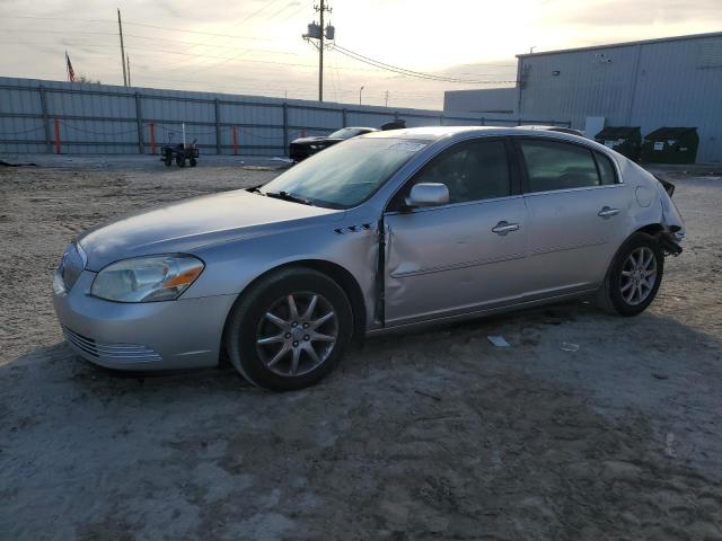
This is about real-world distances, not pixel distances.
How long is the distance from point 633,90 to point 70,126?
3186 cm

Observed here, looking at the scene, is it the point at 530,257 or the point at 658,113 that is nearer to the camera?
the point at 530,257

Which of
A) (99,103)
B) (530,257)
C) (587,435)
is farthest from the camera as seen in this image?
(99,103)

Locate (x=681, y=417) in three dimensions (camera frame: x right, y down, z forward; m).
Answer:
(1.74, 0.80, 3.20)

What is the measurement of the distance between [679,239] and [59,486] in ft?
16.3

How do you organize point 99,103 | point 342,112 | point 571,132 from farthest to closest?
point 342,112 > point 99,103 > point 571,132

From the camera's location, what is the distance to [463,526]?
2.29 meters

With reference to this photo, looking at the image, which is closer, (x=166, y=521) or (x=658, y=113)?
(x=166, y=521)

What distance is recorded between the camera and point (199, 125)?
26953mm

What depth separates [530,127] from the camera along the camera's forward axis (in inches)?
180

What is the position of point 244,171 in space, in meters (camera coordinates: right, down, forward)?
(-3.77, -3.18, 19.00)

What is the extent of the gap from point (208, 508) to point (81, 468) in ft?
2.27

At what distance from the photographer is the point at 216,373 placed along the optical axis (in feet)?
11.9

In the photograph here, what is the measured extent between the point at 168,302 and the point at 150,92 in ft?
82.8

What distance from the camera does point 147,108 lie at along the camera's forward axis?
25.6 meters

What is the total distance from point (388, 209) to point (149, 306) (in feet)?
4.95

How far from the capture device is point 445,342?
4.23 meters

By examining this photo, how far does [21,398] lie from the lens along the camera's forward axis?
10.6ft

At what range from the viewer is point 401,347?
162 inches

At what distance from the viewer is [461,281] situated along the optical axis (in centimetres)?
390

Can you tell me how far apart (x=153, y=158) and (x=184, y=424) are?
22022 mm

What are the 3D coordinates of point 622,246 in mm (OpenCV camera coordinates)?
(2085, -194, 4703)

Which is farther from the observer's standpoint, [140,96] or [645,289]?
[140,96]
